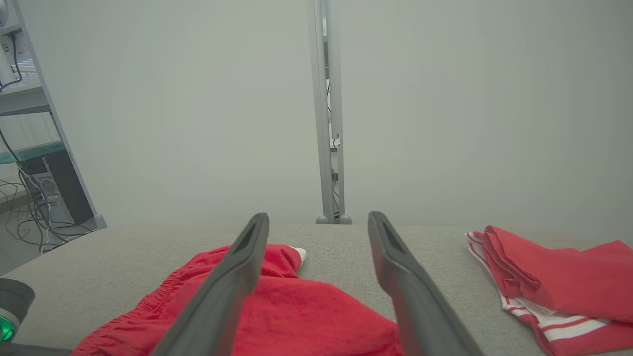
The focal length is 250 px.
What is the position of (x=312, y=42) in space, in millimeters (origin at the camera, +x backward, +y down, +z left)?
(-678, -356, 11)

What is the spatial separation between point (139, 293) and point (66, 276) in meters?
0.182

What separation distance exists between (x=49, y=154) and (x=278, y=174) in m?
1.309

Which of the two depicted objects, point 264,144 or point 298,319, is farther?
point 264,144

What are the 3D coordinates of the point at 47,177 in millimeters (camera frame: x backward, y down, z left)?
(-1205, -6, 1383)

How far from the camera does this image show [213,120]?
2.543 feet

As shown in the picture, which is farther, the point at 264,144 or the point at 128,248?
the point at 264,144

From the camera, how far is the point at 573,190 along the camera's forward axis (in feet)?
2.084

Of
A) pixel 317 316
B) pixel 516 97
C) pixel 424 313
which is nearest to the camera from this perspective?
pixel 424 313

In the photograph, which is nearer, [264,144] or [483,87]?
[483,87]

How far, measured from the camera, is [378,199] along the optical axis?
75.8 cm

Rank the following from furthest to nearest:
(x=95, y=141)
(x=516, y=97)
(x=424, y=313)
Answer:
1. (x=95, y=141)
2. (x=516, y=97)
3. (x=424, y=313)

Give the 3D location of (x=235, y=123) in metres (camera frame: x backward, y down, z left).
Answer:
(-0.768, -0.167, 0.249)

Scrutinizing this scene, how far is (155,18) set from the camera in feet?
2.363

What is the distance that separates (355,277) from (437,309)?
0.894ft

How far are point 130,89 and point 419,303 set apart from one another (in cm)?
100.0

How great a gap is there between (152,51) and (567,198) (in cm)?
124.5

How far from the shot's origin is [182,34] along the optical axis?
28.44 inches

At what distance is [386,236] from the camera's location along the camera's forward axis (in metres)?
0.092

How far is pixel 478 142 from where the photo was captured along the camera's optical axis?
2.165 feet

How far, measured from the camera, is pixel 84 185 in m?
0.925

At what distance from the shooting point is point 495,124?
0.641 metres

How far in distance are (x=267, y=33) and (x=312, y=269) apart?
2.086ft
